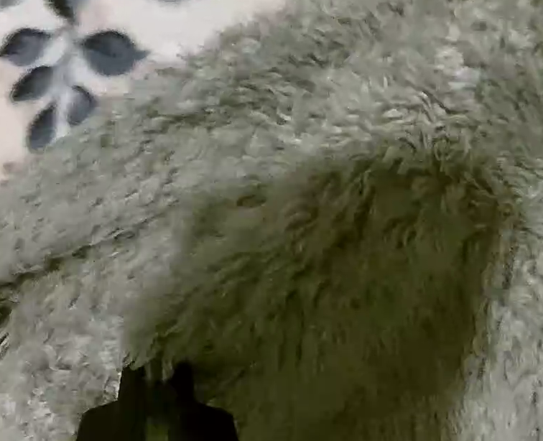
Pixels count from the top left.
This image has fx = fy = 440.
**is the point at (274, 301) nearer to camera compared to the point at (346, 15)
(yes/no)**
no

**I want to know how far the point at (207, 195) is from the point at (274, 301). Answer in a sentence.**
The distance separating the point at (207, 195) and the point at (274, 301) is roughly 0.043 m.

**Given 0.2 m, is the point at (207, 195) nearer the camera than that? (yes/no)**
yes

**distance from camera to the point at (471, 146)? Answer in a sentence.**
The distance between the lens and the point at (471, 146) is 0.135 m.

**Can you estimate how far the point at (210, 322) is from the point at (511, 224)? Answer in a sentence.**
The real-world distance between the point at (511, 224) and the point at (210, 322) is approximately 0.115 m.

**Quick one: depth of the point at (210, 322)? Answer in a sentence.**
The depth at the point at (210, 322) is 0.152 m.

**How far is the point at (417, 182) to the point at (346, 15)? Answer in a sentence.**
The Euclidean distance from the point at (417, 182) to the point at (346, 15) measures 0.056 m.

